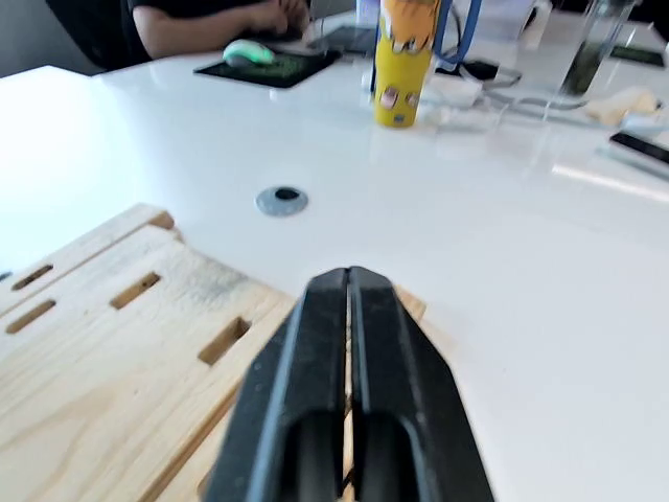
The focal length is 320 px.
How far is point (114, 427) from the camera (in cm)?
16.2
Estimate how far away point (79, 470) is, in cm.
14.7
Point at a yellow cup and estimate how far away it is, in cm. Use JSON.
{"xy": [408, 23], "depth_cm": 42.1}
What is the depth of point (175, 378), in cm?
18.2
